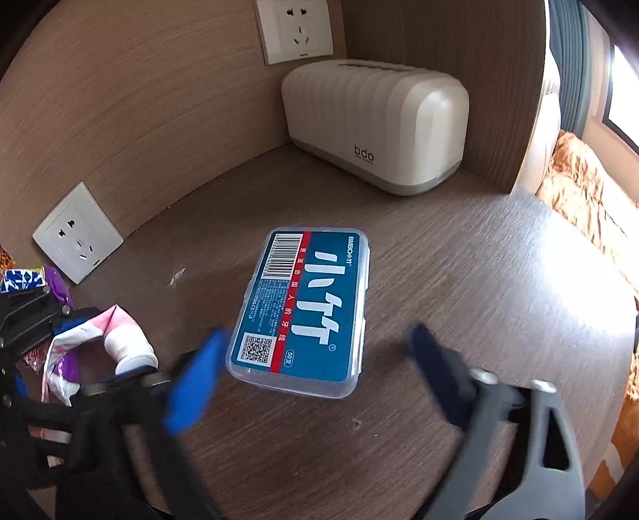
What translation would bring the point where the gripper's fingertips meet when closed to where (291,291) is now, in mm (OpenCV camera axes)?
(-13, -24, -24)

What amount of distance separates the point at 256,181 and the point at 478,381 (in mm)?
227

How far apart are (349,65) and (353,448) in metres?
0.273

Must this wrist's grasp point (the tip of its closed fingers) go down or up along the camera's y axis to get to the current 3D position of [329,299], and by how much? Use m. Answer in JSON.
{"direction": "up", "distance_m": 0.021}

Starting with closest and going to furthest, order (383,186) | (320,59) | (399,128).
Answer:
(399,128), (383,186), (320,59)

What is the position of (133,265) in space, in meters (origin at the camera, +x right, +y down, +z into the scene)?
(-0.165, 0.003, 0.174)

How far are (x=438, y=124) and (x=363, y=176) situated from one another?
0.076 meters

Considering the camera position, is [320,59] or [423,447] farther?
[320,59]

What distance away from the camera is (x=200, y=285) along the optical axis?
0.499ft

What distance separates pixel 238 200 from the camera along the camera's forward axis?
205 mm

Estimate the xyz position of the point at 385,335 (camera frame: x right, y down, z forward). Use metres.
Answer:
(0.034, 0.037, 0.119)

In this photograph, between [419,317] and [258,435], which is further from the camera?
[419,317]

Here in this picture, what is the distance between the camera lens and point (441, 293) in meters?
0.129

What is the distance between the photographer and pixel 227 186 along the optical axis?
0.222 m

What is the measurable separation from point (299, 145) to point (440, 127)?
149 mm

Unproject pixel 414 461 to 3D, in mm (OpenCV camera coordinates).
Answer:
(43, 89, 77)

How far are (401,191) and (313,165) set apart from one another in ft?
0.308

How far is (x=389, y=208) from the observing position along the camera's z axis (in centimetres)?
17.6

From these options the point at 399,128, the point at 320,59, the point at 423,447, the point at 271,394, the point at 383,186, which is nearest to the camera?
the point at 423,447

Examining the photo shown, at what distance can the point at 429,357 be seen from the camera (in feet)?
0.274

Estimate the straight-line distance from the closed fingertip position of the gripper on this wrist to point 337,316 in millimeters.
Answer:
37

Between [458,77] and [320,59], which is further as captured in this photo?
[320,59]

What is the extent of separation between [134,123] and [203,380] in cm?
21.7

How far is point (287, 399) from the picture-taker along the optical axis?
10.4cm

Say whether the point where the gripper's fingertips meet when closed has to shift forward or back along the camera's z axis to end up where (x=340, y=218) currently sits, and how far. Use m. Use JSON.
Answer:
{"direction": "forward", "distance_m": 0.046}

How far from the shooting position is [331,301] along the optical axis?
10.0 centimetres

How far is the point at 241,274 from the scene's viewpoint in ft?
0.505
